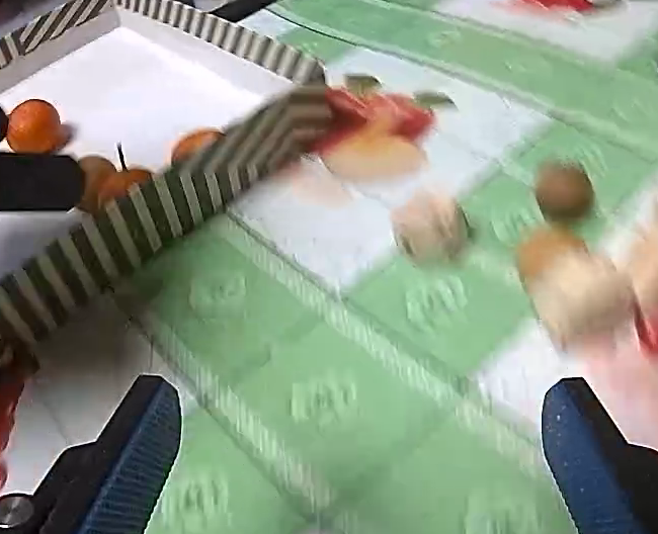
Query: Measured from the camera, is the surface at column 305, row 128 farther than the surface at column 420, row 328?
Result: Yes
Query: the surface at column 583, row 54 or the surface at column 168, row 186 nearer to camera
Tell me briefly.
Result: I'd say the surface at column 168, row 186.
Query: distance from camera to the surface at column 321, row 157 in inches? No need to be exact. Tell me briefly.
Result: Depth: 11 inches.
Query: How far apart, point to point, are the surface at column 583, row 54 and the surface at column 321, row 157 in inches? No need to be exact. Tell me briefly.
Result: Straight line: 6 inches.
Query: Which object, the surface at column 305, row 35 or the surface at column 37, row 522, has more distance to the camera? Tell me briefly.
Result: The surface at column 305, row 35 is further.
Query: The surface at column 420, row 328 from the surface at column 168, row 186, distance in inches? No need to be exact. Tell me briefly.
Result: My estimate is 4 inches.
